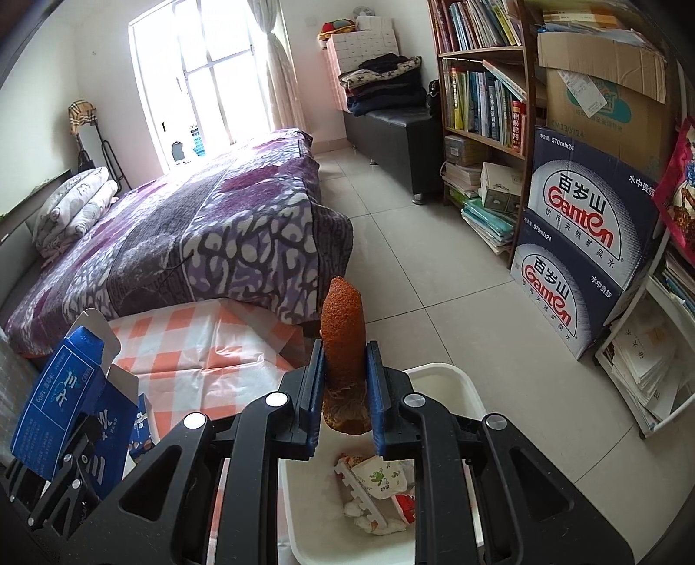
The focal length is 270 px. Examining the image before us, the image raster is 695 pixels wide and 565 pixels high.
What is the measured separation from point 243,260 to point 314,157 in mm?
1932

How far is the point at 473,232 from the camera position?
939 mm

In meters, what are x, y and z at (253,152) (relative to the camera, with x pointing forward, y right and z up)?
(1.019, -0.415, 0.572)

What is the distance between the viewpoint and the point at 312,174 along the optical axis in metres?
0.78

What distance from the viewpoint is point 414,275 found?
815mm

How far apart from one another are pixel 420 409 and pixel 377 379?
21 mm

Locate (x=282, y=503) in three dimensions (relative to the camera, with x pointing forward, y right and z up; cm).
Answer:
(19.8, -6.7, -22.3)

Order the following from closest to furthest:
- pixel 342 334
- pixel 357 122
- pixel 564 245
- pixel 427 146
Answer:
pixel 342 334 → pixel 564 245 → pixel 427 146 → pixel 357 122

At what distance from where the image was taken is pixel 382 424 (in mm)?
68

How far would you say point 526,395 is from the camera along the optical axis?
1.519ft

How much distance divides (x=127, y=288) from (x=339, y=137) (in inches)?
87.71

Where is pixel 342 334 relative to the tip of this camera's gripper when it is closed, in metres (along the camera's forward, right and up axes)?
(-0.020, -0.003, 0.016)

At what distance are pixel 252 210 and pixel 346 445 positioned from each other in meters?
0.47

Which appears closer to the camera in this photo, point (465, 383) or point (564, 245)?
point (465, 383)

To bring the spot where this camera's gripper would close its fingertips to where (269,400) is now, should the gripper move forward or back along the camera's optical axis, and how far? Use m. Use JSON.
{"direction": "back", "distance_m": 0.056}

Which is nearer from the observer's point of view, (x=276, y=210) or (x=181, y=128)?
(x=276, y=210)

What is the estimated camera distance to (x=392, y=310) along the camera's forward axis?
2.378ft

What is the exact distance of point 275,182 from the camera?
0.61 m

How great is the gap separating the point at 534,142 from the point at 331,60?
1.78 m

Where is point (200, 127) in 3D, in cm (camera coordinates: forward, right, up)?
(190.3, -137.3, 145.4)

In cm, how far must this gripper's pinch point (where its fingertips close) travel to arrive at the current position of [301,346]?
50.3

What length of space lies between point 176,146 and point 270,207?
2.53m

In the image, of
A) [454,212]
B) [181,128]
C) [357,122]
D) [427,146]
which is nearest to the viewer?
[427,146]

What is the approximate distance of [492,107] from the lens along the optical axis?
2.053ft

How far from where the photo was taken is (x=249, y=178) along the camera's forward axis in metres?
0.68

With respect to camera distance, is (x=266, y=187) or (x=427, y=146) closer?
(x=266, y=187)

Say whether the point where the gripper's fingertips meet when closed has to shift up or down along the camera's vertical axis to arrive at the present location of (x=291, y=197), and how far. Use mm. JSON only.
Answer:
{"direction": "up", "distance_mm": 217}
